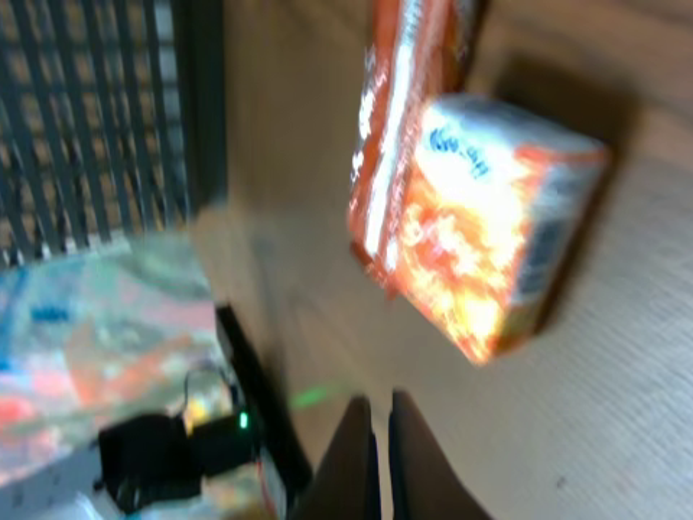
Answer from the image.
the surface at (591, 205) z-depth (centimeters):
13
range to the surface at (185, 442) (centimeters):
50
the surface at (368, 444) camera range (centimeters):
7
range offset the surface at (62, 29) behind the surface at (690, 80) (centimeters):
27
